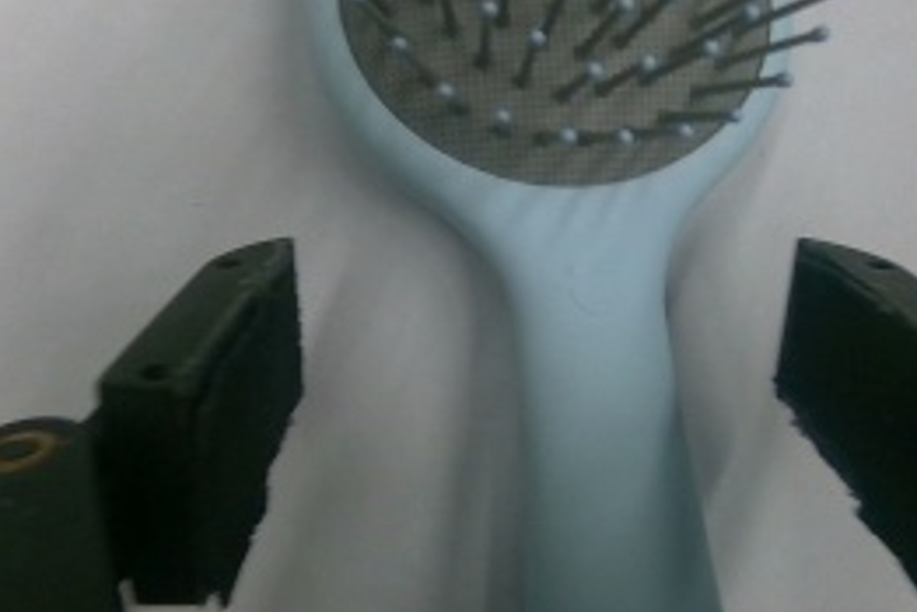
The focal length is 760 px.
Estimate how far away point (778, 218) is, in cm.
12.3
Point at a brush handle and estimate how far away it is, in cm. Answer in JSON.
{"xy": [617, 561], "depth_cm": 9.2}
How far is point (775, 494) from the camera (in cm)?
11.3
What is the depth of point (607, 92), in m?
0.10
